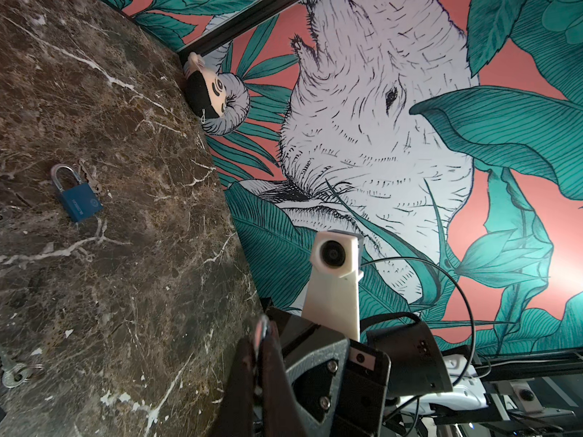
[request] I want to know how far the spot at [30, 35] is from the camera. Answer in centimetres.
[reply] around 25.2 cm
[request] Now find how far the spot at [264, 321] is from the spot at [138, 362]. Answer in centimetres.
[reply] around 29.7 cm
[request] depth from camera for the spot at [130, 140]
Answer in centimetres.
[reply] around 37.1 cm
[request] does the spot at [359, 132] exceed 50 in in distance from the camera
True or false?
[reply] false
